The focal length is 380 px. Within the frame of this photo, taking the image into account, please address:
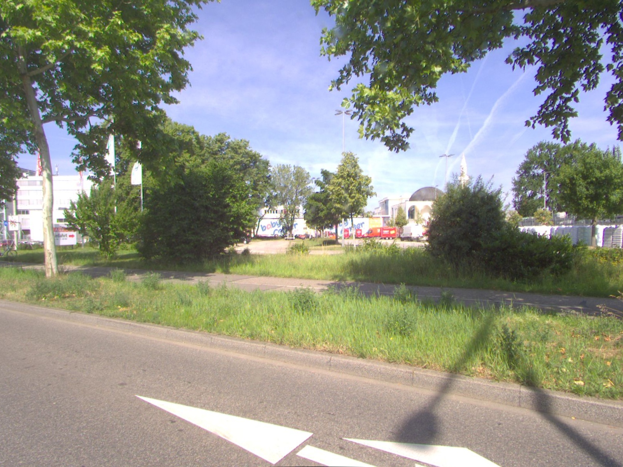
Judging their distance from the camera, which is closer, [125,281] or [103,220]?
[125,281]

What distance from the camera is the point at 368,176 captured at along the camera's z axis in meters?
23.7

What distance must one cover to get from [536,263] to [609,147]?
21.6m

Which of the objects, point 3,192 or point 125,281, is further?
point 3,192

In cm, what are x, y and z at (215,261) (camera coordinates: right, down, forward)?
(-456, 128, 1811)

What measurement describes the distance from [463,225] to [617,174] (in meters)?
20.3

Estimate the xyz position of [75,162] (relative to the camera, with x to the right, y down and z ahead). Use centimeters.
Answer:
(-961, -278, 1569)

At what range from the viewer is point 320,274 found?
14576 mm

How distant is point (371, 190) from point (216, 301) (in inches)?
667

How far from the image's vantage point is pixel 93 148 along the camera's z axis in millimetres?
15240

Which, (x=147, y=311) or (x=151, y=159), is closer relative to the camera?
(x=147, y=311)

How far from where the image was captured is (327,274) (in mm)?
14386

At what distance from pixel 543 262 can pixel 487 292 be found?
2.60 m

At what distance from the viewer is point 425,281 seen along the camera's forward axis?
479 inches

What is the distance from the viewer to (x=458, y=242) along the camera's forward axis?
12.8 m

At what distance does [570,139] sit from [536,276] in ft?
18.4

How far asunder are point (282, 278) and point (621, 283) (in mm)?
10161

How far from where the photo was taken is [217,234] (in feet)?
61.6

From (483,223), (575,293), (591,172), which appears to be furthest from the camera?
(591,172)

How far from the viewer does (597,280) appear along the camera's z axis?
9742mm

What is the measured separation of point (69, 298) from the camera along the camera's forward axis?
30.9ft

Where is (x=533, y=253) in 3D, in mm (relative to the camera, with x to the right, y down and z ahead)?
(6583, 575, 11292)

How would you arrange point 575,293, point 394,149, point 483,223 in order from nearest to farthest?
point 394,149 → point 575,293 → point 483,223
